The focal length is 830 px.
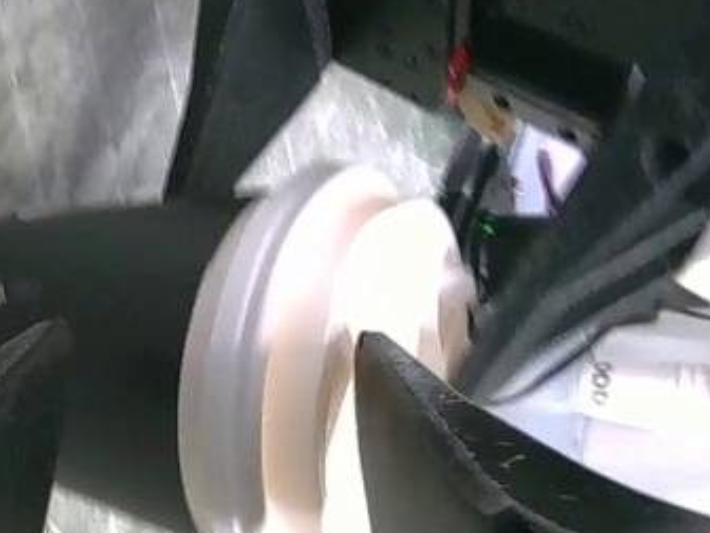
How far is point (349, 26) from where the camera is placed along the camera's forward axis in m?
0.235

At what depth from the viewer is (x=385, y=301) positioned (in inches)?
6.34

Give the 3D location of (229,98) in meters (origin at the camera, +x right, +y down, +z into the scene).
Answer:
(-0.033, -0.044, 0.211)

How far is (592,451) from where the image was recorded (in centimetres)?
114.6

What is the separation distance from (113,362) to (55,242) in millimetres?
40

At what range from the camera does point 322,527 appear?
0.472ft

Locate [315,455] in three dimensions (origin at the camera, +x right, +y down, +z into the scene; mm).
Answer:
(-7, 32, 141)

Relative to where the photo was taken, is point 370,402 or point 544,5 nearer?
point 370,402

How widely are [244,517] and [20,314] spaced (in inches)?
2.73

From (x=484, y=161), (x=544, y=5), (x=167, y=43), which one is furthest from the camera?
(x=484, y=161)

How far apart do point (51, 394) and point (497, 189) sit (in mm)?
543

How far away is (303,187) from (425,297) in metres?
0.037

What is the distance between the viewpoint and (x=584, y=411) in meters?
1.045

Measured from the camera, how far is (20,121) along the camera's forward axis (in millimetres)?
227

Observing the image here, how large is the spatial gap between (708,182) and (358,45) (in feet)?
0.343

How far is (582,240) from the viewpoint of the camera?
170 mm

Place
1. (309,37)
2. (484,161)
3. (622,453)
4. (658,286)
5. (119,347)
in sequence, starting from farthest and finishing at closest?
1. (622,453)
2. (484,161)
3. (309,37)
4. (658,286)
5. (119,347)

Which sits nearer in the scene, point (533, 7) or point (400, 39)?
point (533, 7)

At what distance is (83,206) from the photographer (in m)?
0.252

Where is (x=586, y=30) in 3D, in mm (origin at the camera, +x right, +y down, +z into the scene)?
(49, -50, 183)

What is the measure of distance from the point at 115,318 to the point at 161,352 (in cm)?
1.5

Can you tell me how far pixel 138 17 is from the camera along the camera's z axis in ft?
0.898

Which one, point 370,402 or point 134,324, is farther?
point 134,324
